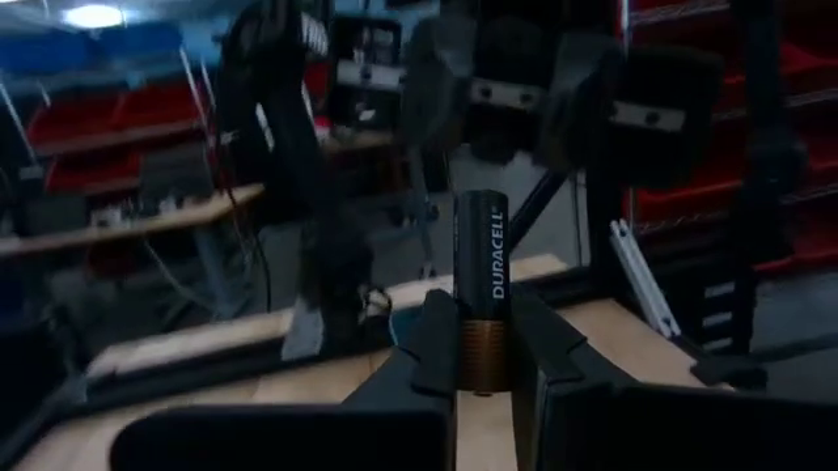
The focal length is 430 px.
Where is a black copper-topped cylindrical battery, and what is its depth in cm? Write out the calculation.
Location: (481, 207)
Edge pixels: (482, 191), (482, 391)
Size in pixels = 391 - 191 = 200 px
True size ≈ 4.5 cm
Distance from the camera = focal length · true size / size in pixels = 430 · 4.5 / 200 = 9.7 cm
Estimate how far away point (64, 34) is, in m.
2.834
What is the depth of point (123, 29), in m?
2.921
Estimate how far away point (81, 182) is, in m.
2.936
